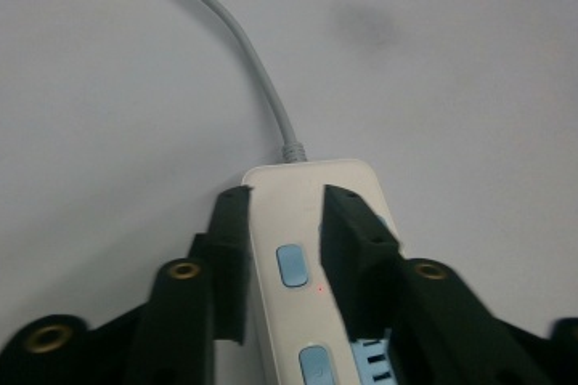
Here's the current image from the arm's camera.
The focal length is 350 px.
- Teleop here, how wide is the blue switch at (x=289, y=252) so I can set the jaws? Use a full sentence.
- A gripper closing on the blue switch at (x=289, y=252) needs an opening of about 1.1 centimeters.
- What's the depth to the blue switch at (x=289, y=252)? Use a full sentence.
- Measured from the camera, the blue switch at (x=289, y=252) is 15.1 centimeters away.
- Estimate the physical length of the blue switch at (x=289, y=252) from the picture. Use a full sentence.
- At its longest, the blue switch at (x=289, y=252) measures roughly 1.8 centimeters.
